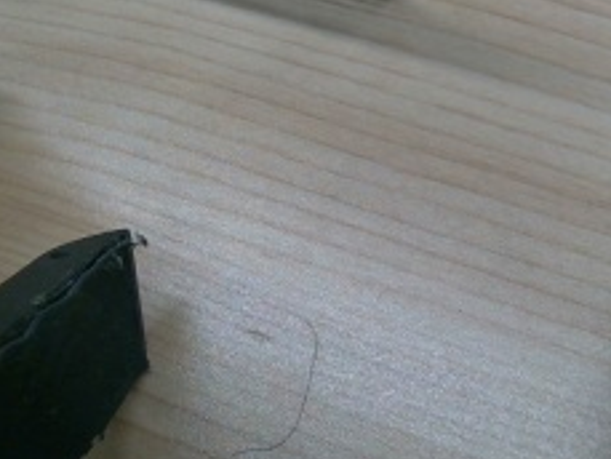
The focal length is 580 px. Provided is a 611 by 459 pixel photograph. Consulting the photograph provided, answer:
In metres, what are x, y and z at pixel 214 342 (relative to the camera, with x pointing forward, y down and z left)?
(0.100, 0.019, 0.015)

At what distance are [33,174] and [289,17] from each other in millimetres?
62

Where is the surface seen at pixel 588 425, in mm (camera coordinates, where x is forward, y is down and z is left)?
(87, 31, -44)

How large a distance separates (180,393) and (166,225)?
0.031 meters

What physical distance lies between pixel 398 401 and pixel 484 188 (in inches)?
1.67

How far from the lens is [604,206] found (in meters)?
0.102

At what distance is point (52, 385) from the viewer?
67mm

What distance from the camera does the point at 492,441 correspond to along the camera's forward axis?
0.290ft

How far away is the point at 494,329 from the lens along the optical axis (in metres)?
0.095

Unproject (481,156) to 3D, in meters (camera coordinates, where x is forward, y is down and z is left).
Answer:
(0.109, -0.014, -0.034)

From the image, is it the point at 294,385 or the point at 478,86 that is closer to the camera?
the point at 294,385

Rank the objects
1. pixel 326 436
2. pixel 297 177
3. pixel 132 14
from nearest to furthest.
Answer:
pixel 326 436 < pixel 297 177 < pixel 132 14

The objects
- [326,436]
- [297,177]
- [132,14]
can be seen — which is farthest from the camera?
[132,14]

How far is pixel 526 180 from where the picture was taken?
4.19 inches

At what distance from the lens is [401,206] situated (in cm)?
10.7

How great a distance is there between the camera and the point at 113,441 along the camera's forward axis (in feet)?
0.313

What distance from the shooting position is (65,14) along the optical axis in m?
0.137

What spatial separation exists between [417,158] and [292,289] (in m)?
0.035

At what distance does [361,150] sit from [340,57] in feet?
0.079

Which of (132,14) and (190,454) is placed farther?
(132,14)

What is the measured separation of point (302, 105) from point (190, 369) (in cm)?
5.6

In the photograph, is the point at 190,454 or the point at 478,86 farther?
the point at 478,86

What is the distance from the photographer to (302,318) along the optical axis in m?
0.100
